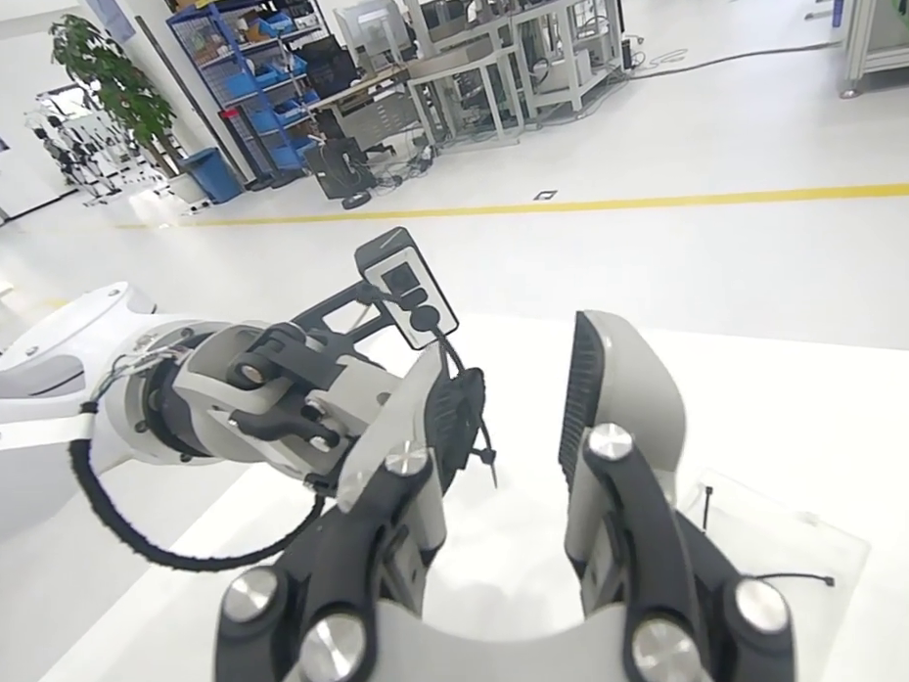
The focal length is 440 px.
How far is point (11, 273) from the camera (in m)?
4.15
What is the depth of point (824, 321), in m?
1.34
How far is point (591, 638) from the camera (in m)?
0.06
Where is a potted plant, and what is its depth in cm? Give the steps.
Position in the image: (94, 60)
Edge pixels: (104, 110), (143, 71)
Apparent size = √((143 − 104)² + (110 − 71)²) = 55 px
Real size ≈ 52.8 cm
Depth = focal length × real size ÷ apparent size = 440 × 52.8 ÷ 55 = 422.4 cm
